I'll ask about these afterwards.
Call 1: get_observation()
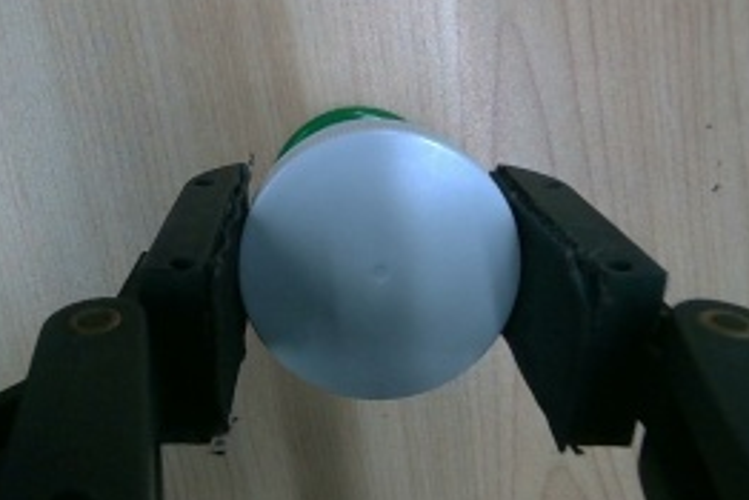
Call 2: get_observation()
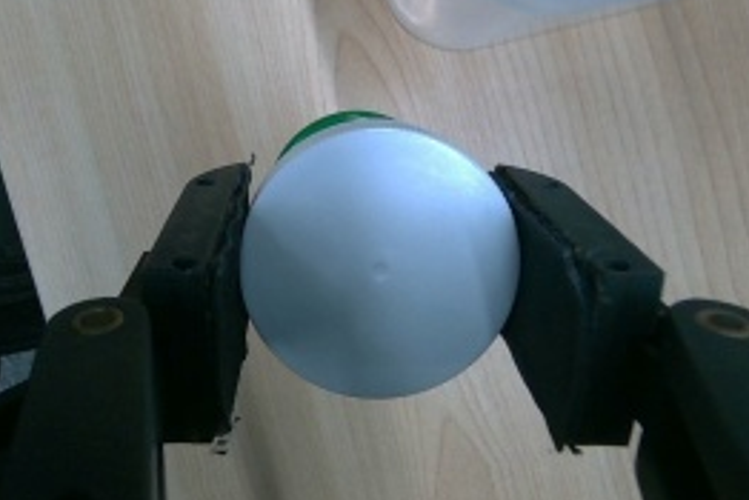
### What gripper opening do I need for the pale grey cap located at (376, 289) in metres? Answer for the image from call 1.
0.039 m

